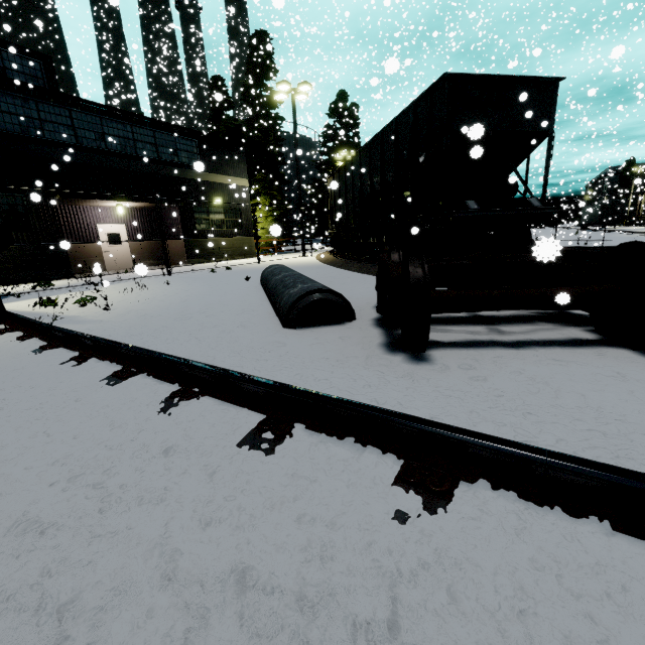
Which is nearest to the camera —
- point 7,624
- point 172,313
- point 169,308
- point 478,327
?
point 7,624

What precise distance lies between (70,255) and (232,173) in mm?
11017

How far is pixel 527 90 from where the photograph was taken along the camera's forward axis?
748 cm

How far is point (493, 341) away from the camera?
3.44 meters

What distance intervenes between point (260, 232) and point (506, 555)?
92.5ft

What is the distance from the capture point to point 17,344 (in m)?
3.86

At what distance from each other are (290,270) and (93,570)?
21.2 feet

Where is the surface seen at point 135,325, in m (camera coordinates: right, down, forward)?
(-2.95, 0.04, 5.09)

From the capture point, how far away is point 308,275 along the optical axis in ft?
35.0

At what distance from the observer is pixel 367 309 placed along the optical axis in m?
5.25

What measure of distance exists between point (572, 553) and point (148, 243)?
2244 centimetres

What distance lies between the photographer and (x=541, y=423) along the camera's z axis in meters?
1.84

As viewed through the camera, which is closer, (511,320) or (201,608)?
(201,608)

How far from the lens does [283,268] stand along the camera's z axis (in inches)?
305

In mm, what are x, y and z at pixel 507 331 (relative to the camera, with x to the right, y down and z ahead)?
(2159, 100, 3766)

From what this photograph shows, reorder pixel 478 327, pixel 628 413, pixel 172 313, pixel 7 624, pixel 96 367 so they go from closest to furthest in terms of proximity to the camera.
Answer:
pixel 7 624, pixel 628 413, pixel 96 367, pixel 478 327, pixel 172 313

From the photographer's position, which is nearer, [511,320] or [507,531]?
[507,531]

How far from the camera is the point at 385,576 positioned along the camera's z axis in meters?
1.03

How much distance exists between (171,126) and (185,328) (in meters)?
18.4

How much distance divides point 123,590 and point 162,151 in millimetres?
21450

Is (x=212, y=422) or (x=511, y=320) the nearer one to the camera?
(x=212, y=422)

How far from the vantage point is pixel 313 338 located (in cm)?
390

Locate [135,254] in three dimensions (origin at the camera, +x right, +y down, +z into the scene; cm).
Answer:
(-1101, -400, 1898)
